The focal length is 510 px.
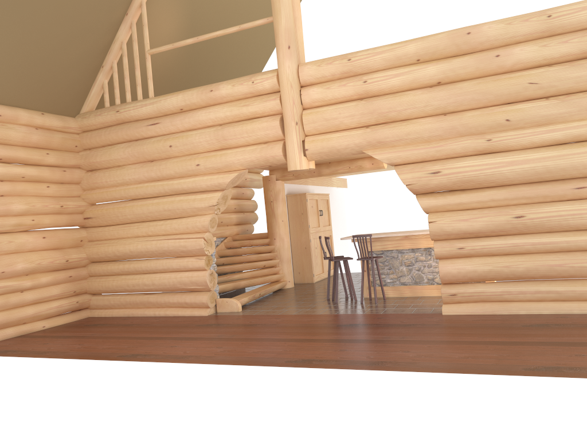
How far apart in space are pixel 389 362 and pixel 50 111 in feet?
28.7

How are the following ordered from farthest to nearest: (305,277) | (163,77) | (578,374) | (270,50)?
(270,50), (305,277), (163,77), (578,374)

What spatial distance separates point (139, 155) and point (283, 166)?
347cm

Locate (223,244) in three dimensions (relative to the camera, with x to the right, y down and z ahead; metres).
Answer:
(-1.81, 0.63, 13.07)

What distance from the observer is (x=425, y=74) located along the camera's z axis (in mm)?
8222

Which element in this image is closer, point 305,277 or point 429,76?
point 429,76

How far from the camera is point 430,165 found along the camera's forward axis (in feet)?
26.8

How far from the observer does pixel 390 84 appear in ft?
27.8

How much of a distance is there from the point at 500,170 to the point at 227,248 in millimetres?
7471

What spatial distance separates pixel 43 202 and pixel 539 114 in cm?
918

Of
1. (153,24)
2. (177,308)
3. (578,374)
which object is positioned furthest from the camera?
(153,24)

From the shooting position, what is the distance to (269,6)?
14.4 metres

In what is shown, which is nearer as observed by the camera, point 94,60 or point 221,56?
point 94,60

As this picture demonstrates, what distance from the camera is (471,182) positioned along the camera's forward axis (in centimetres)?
794

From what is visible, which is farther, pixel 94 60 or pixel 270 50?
pixel 270 50

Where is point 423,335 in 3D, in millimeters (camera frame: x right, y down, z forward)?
(1771, 1553, 6902)

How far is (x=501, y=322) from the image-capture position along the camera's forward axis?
719 centimetres

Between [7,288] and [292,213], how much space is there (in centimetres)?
695

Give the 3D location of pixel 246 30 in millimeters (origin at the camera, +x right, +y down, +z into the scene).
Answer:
(-1307, -5317, 14224)

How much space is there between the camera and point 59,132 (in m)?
10.8

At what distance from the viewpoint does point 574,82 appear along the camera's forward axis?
7348 mm

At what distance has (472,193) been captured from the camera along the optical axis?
8.04 m

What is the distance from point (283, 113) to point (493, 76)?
353 cm
